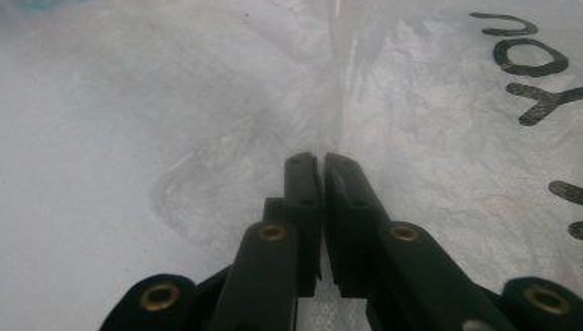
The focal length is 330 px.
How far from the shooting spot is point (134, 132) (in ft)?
0.444

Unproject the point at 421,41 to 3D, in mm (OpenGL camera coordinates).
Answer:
(62, 59, -159)

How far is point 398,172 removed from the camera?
11.9 centimetres

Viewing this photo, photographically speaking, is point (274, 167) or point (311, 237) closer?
point (311, 237)

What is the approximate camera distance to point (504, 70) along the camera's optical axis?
136 millimetres

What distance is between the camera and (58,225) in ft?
0.373

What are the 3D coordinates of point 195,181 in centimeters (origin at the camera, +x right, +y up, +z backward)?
(-3.6, -0.6, -12.3)

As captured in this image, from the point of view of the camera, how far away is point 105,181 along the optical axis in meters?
0.123

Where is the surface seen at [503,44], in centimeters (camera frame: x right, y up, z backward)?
(9.6, 5.5, -14.9)

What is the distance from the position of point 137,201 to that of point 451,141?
121mm

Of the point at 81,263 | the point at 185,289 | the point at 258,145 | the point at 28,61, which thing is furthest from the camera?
the point at 28,61

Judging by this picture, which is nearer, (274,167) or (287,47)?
(274,167)

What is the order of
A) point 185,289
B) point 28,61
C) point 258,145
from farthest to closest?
point 28,61
point 258,145
point 185,289

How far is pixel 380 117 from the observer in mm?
138

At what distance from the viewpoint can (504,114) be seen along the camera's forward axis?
4.67 inches

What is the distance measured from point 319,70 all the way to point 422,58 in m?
0.047

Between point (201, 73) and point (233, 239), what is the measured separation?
0.082 m

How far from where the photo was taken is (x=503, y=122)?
11.6cm

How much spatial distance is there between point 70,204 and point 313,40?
0.128m

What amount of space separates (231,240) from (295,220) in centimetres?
4.1

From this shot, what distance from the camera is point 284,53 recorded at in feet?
0.526

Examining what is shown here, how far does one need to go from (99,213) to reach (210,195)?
0.128ft

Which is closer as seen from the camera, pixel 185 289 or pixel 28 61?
pixel 185 289
